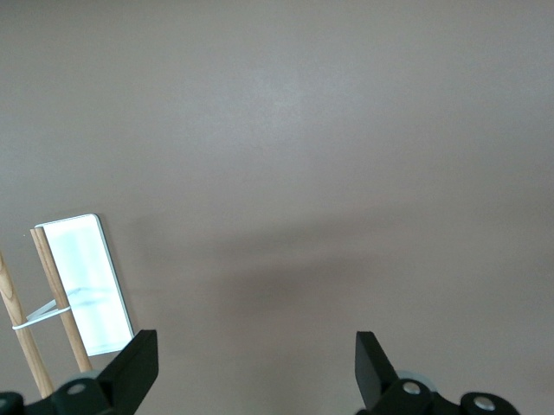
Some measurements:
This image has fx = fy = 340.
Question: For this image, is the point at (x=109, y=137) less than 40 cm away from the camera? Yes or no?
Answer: No

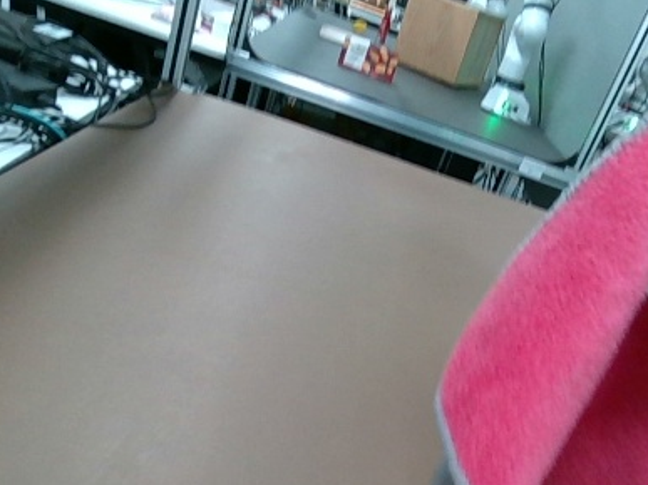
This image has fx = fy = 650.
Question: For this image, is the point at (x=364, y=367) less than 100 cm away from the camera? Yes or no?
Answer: Yes

